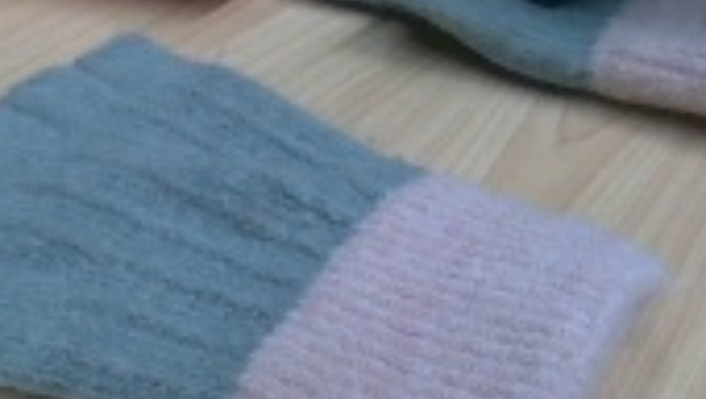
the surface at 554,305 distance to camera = 16 cm
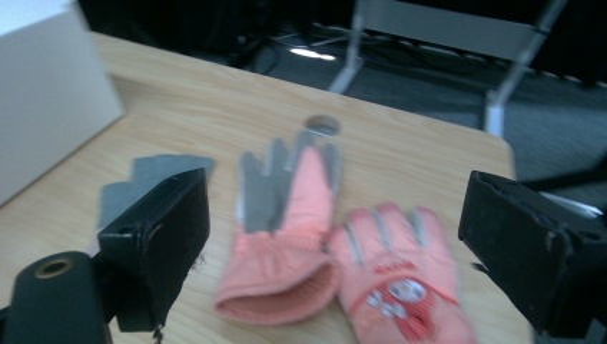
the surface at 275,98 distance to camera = 48 cm
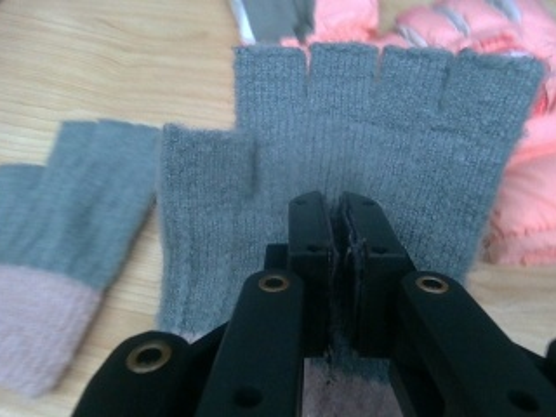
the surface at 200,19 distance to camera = 31 cm
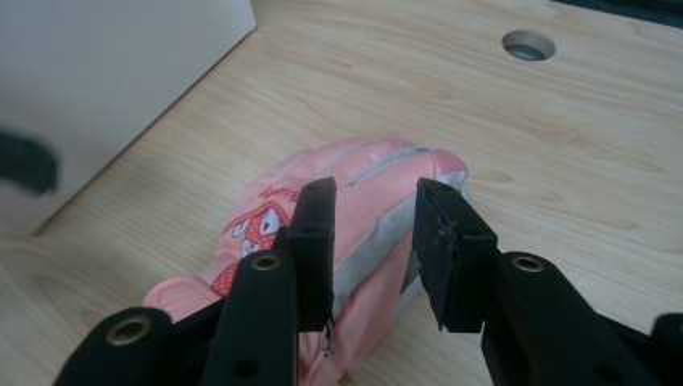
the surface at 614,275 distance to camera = 22 cm
